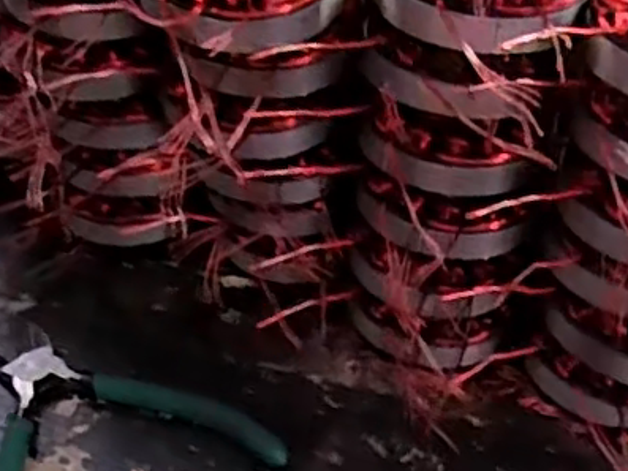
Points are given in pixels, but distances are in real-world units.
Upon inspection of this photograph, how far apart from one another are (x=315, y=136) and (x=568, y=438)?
7.20 inches

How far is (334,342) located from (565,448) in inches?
4.80

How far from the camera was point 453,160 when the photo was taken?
382mm

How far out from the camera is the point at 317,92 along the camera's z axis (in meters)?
0.402

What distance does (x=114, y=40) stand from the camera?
0.424 meters

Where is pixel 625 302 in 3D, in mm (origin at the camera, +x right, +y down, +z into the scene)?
(131, 28, 378)

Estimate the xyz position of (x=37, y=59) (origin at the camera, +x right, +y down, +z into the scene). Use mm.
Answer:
(-125, -80, 408)

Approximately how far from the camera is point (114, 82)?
435 millimetres

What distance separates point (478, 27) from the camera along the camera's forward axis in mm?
342

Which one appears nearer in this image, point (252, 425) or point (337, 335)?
point (252, 425)

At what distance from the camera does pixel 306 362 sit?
1.480ft

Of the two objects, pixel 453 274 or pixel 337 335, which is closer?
pixel 453 274

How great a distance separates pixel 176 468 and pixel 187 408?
33 mm

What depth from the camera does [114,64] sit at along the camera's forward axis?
1.407 feet

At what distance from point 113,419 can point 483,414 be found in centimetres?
17.4

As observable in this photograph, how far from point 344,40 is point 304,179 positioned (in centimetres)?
6.9

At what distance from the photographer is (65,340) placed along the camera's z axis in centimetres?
45.1

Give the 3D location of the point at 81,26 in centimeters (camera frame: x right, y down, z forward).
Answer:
(-10.7, -9.7, 41.5)

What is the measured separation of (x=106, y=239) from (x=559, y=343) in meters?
0.233

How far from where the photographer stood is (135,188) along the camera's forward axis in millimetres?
461

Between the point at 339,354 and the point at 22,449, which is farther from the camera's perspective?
the point at 339,354
